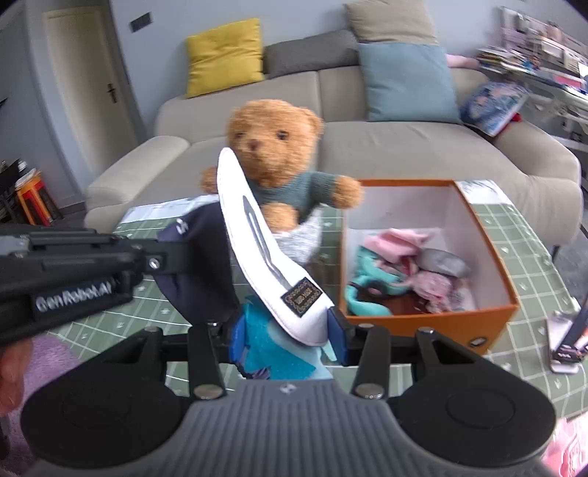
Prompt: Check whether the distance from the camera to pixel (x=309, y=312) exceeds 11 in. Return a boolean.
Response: false

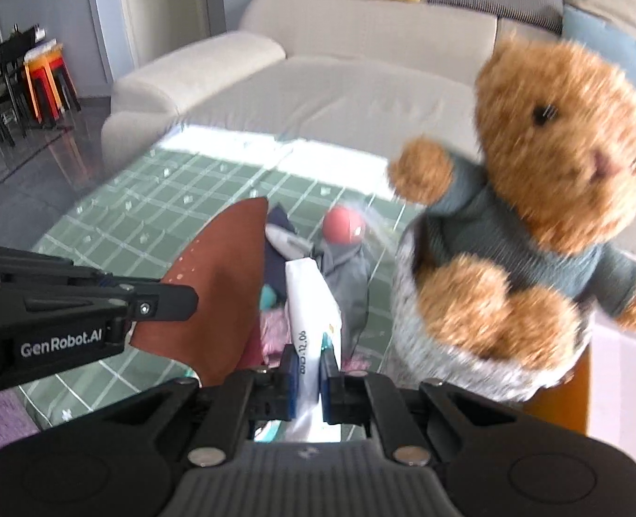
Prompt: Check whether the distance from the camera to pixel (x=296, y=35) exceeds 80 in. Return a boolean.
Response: false

